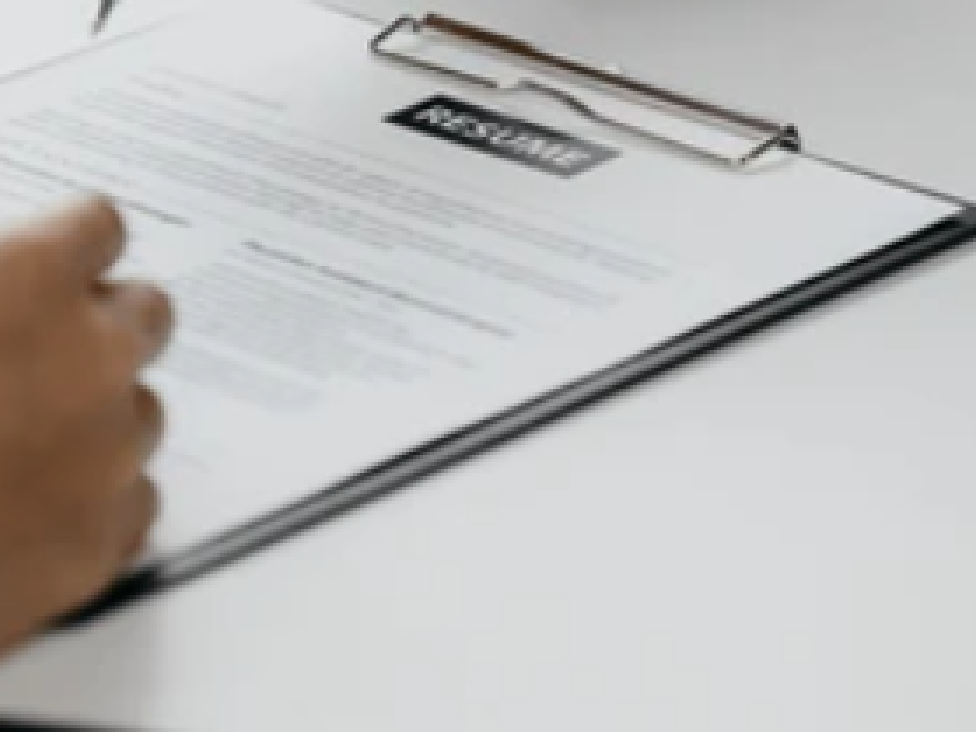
[request] Find the distance between the resume document and the camera. In cm, please. No need to be exact. Spell it out.
[reply] One hundred ten centimetres
[request] I'd like the distance from the camera to the clipboard near 631,120. In cm, please. No need to be exact. Spell it out.
[reply] One hundred sixteen centimetres
[request] distance camera the clipboard clip near 582,89
In cm, please. No need to be exact. Spell it out.
[reply] One hundred seventeen centimetres
